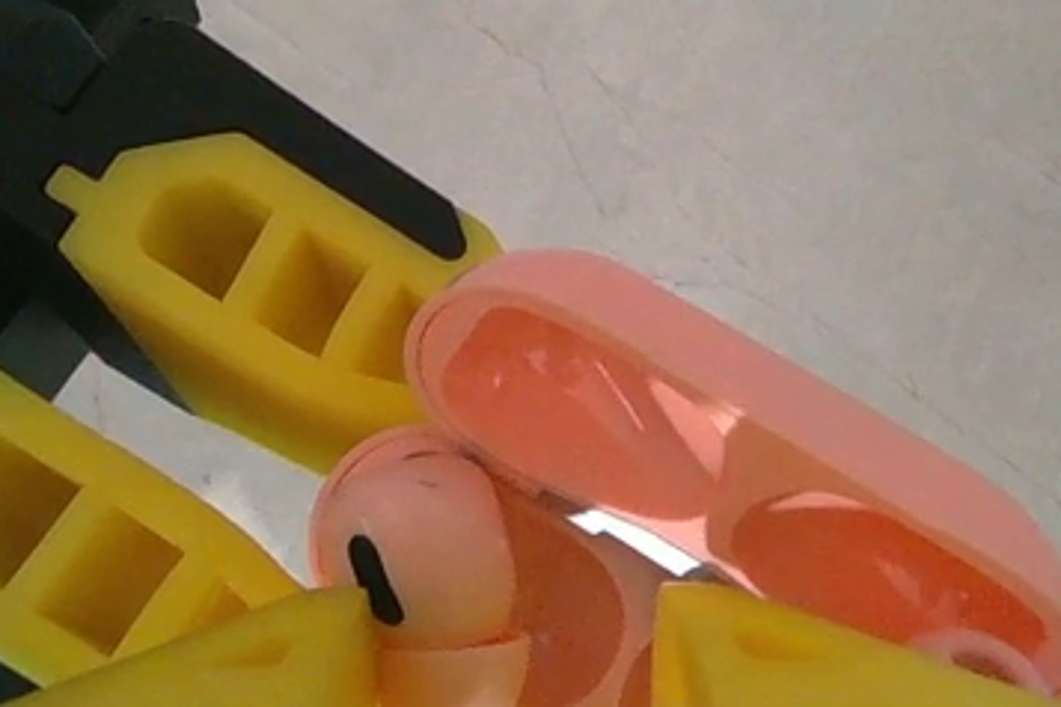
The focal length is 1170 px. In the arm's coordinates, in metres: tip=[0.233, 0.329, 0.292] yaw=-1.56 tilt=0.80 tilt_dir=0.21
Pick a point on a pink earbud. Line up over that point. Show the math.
Pink earbud: at (420, 574)
Going straight down, the gripper lands at: (512, 646)
Gap right in the picture ≈ -0.007 m
Gap up in the picture ≈ 0.005 m
Picture right, in the arm's axes = (cos(yaw), sin(yaw)) = (cos(-1.56), sin(-1.56)) = (0.011, -1.000)
Picture up, in the arm's axes = (-sin(yaw), cos(yaw)) = (1.000, 0.011)
Move = gap right × picture right + gap up × picture up = -0.007 × (0.011, -1.000) + 0.005 × (1.000, 0.011) = (0.005, 0.007) m
Goal = tip + move = (0.233, 0.329) + (0.005, 0.007) = (0.238, 0.336) m
Distance to move = √(0.005² + 0.007²) = 0.009 m
Lined up before the move (within 0.02 m)? 0.009 < 0.02, so yes
